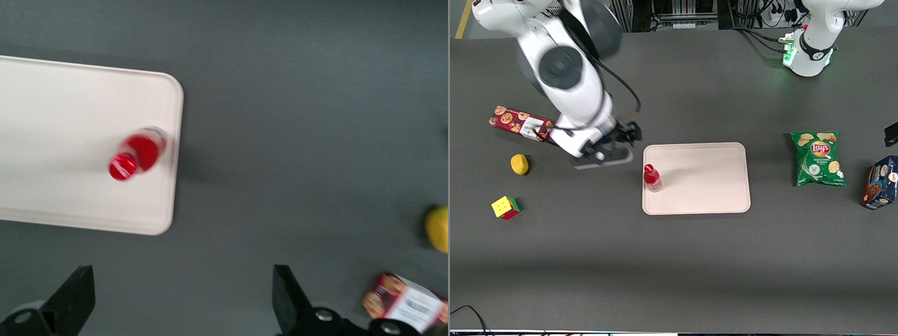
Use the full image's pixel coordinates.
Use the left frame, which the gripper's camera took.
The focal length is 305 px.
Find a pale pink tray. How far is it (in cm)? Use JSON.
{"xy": [30, 134], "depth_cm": 48.1}
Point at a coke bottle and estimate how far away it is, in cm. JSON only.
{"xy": [137, 156], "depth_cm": 32.9}
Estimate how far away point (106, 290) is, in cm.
55.0
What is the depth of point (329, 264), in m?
0.542
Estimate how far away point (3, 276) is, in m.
0.541
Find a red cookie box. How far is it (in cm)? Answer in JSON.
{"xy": [405, 297], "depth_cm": 51.6}
